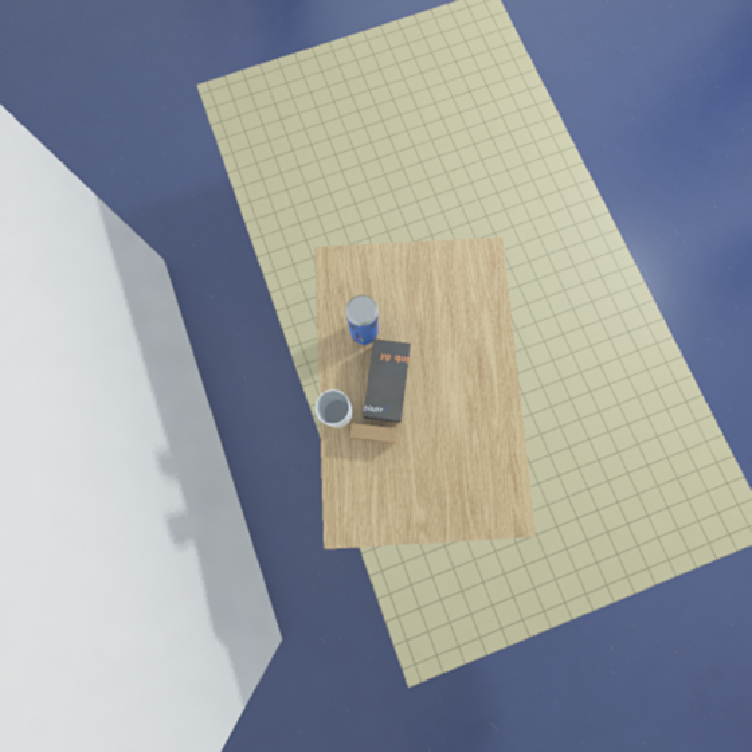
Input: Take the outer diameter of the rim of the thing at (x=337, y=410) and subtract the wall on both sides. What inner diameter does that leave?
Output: Approx. 55 mm.
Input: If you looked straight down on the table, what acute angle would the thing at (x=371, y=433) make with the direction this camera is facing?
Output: Approx. 82°.
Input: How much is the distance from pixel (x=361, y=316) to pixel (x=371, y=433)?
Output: Approx. 209 mm.
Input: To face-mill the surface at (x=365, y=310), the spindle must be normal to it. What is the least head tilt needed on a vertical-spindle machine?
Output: Approx. 1°.
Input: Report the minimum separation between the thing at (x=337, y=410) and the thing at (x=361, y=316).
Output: Approx. 109 mm.
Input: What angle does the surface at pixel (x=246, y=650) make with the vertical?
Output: Approx. 0°.
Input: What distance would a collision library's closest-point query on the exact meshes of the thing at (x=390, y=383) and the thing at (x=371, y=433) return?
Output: Approx. 13 mm.
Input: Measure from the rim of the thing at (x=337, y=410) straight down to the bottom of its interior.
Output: Approx. 95 mm.
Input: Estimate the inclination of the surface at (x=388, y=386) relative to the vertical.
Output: Approx. 90°.
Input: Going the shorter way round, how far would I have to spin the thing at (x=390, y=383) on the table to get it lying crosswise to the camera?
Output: Approx. 82°.
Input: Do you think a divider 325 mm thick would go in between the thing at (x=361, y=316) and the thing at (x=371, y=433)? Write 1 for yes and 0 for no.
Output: 0
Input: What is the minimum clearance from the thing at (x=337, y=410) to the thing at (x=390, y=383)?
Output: Approx. 21 mm.
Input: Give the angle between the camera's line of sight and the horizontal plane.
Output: Approx. 79°.
